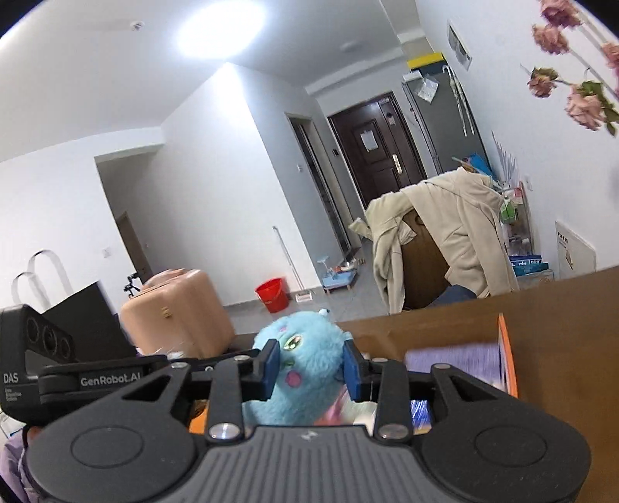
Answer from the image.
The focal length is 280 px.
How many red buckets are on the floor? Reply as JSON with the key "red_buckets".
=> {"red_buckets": 1}
Distance from camera: which is greater, the pink suitcase near 178,313 or the point near 377,153?
=> The point near 377,153
Who is nearer to the camera, the red bucket near 272,293 or pixel 158,265?
=> The red bucket near 272,293
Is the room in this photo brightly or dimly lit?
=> The room is brightly lit, with a strong glowing light on the ceiling.
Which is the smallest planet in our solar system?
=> Mercury
Need depth of the grey fridge near 444,115 from the camera. Answer in cm.
=> 221 cm
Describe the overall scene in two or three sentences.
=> A black robotic gripper is in the foreground, with a fluffy blue toy in front of its jaws and a brown tabletop beyond. Behind it is a white-walled room with a light-coloured garment draped over a chair, a dark door and some cleaning items on the floor. Dusty pink flowers hang into view at the upper right.
